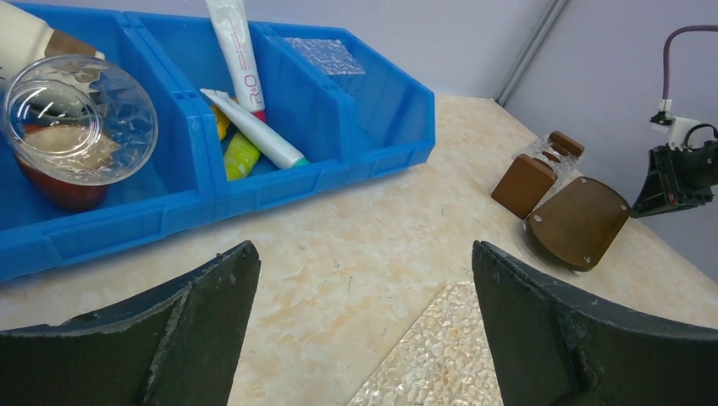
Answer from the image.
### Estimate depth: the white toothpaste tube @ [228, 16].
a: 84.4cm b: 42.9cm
b

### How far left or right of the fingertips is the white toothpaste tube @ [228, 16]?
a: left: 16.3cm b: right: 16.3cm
a

